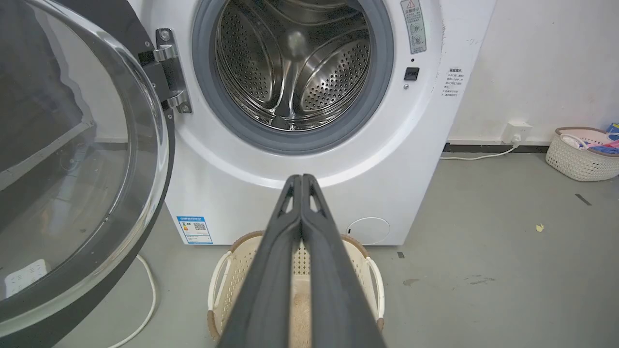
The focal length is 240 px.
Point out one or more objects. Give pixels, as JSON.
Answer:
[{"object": "door", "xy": [73, 159]}]

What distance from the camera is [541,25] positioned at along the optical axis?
796 millimetres

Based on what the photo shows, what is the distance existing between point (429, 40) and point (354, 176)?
27.9cm

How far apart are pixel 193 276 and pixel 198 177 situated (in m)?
0.282

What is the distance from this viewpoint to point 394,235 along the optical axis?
0.625 meters

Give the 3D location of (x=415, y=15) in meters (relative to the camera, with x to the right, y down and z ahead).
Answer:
(0.168, -0.237, 0.353)

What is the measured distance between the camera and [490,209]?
2.655 feet

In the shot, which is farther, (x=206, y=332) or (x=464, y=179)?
(x=464, y=179)

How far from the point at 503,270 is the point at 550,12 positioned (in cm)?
91.7

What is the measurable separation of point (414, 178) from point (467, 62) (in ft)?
0.786

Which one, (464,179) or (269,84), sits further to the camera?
(464,179)

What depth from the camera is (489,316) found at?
527mm

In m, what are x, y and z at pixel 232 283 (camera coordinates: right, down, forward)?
(-0.153, 0.240, 0.489)

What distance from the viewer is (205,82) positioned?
41.5 centimetres

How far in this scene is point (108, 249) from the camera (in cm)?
26.0

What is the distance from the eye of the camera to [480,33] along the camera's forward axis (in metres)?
0.349

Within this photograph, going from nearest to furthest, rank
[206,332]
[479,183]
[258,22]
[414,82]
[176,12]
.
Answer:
[176,12], [414,82], [206,332], [258,22], [479,183]

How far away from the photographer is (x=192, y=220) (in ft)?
1.932
